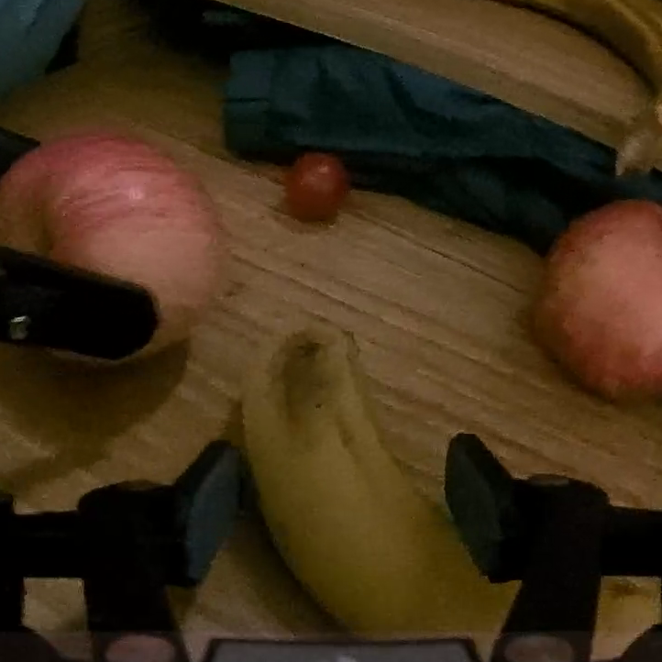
### Tell me the width of the cherry tomato in the real world. (Unit: cm)
2.4 centimeters

### From this vantage point, how far off is the apple seen at column 632, row 312 (cm)?
18.8 centimeters

### Can you tell me which is farther away, the cherry tomato or the banana seen at column 361, row 539?
the cherry tomato

### Can you estimate how far the cherry tomato seen at column 315, row 188 is from the banana seen at column 361, row 539 (cm)?
15.1 centimeters

